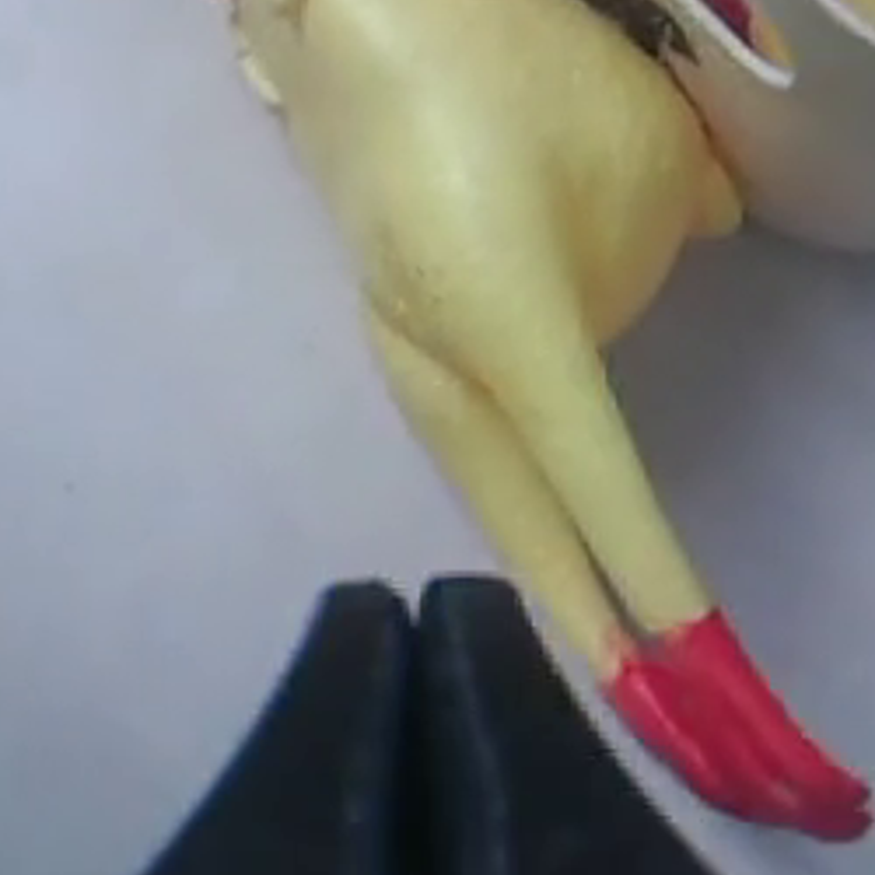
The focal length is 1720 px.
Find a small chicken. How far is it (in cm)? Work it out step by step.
Pixel: (516, 176)
Opposite edges: (326, 197), (597, 16)
Apparent size = √((597 - 326)² + (197 - 16)²) = 326 px
Physical size ≈ 6.5 cm
Depth = focal length × physical size / apparent size = 1720 × 6.5 / 326 = 34.3 cm
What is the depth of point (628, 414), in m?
0.39
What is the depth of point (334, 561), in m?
0.38
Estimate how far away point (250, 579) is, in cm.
38.0
